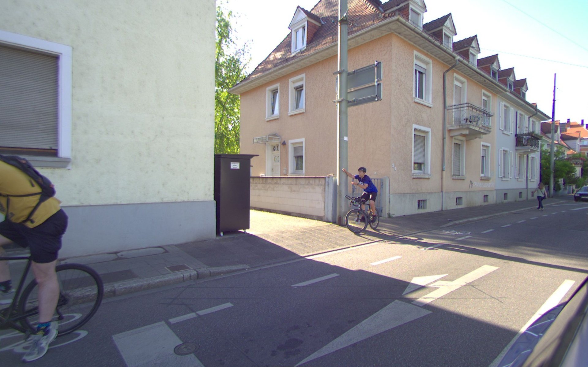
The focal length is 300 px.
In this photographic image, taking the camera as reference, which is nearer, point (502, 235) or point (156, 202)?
point (156, 202)

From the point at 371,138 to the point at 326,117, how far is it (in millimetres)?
2823

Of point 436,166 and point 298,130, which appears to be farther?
point 298,130

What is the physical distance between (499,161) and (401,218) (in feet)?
44.7

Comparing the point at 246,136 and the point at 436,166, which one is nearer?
the point at 436,166

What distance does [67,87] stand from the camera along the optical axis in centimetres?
538

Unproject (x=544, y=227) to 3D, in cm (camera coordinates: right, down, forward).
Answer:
(845, 154, 1011)

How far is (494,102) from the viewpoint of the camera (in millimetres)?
19728

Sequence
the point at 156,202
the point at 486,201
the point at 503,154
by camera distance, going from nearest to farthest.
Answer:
the point at 156,202
the point at 486,201
the point at 503,154

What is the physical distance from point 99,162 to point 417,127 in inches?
488

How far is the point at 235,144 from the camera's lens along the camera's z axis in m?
29.4

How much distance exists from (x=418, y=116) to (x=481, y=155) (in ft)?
26.0

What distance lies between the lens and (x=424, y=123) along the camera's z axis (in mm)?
13797

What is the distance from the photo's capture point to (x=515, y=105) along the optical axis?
22.6 meters

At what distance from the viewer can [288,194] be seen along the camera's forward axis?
11639 mm

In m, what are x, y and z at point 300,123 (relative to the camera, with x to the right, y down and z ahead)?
(0.54, -2.92, 16.24)

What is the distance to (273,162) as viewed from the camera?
18.7 meters

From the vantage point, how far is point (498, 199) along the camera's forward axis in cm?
2035

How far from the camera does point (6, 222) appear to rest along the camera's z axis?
2590 mm

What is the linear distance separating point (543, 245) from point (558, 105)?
32637 millimetres

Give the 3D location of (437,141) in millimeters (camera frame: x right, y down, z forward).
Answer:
(7118, -1803, 14643)

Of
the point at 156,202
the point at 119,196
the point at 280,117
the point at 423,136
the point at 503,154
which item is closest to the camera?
the point at 119,196

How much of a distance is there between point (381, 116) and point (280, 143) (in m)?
6.73
